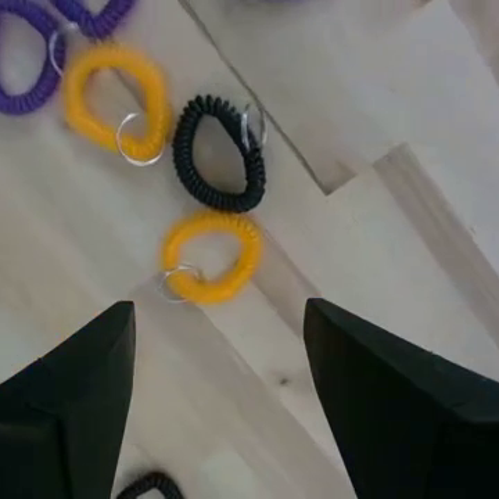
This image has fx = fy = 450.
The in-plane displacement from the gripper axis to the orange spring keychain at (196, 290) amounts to 1 centimetre to the left and 5 centimetres down.
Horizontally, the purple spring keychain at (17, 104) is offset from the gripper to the left.
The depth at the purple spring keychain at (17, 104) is 22 centimetres.
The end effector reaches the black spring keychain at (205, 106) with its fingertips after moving 0 centimetres to the left, 4 centimetres up and 12 centimetres forward.
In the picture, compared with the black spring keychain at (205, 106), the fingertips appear lower.
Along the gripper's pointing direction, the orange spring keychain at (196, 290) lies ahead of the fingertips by 12 centimetres.
